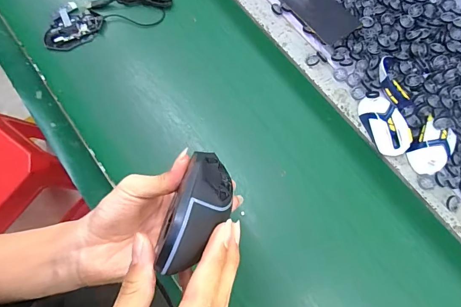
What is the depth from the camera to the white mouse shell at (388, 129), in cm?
60.4
